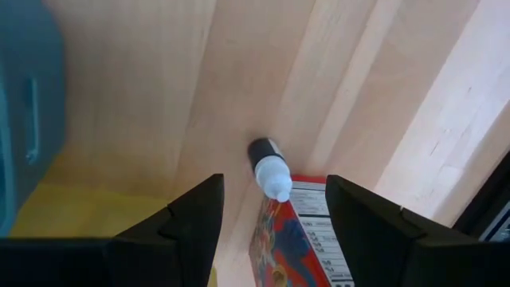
[request] What left-right and up-down translation of the end effector aligns it with the red carton @ column 291, row 233, leaving depth alone? No need to be exact.
[reply] Right by 0.01 meters; down by 0.03 meters
[request] Please estimate how far the red carton @ column 291, row 233 lies ahead of the gripper tips along its pointing axis. No need to be exact.
[reply] 0.01 meters
[request] The small white-capped bottle @ column 268, row 164 — how far ahead of the fingertips along the approach axis? No need to be exact.
[reply] 0.02 meters
